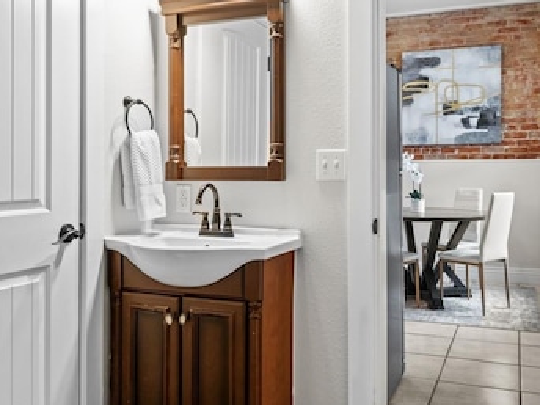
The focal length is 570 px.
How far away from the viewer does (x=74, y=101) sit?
2.04m

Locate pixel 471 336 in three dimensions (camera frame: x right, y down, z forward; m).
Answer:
(1.35, 0.89, 3.79)

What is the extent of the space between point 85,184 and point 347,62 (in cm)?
106

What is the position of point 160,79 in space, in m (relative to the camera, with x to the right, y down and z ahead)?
(-0.47, -0.54, 2.48)

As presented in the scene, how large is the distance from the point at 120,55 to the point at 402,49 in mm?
4069

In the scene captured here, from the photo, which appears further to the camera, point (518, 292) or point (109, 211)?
point (518, 292)

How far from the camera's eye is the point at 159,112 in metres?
2.49

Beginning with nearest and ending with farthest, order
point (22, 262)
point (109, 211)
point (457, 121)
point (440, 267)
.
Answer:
point (22, 262) < point (109, 211) < point (440, 267) < point (457, 121)

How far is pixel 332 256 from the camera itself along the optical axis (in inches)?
85.3

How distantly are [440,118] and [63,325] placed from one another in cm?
447

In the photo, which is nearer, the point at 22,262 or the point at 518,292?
the point at 22,262

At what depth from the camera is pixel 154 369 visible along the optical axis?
2094 millimetres

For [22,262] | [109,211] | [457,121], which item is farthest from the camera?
[457,121]

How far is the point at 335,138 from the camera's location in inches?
84.4

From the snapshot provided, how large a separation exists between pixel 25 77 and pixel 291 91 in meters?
0.95

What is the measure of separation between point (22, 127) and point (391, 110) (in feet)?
5.43

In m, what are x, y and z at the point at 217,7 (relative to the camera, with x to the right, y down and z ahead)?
(-0.21, -0.80, 2.30)

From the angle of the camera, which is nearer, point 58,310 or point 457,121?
point 58,310

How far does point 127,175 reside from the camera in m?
2.26

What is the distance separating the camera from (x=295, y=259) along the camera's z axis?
2.20m

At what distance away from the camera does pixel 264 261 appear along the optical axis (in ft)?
6.30

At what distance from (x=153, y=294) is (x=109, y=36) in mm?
995

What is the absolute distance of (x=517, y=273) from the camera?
538 centimetres
